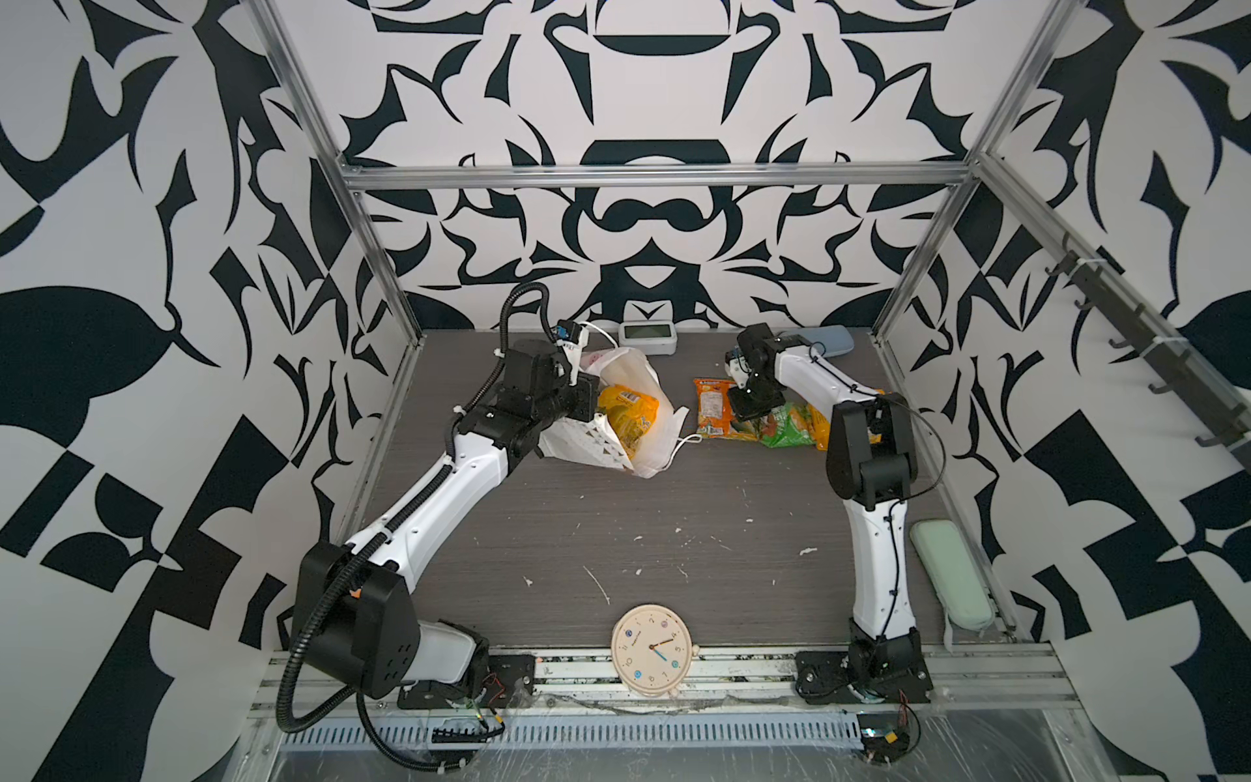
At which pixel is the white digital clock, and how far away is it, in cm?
(653, 335), 129.4 cm
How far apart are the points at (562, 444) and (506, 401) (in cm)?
27.0
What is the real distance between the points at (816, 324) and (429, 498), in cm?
107.6
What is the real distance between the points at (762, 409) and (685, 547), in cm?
29.7
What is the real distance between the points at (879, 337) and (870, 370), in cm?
13.8
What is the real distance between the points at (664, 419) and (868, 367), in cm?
57.8
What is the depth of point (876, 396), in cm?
63.9
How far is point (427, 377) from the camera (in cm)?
120.6
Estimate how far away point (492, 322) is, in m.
1.265
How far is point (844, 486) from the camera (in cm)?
63.3
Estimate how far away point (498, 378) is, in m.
0.633
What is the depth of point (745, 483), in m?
0.979
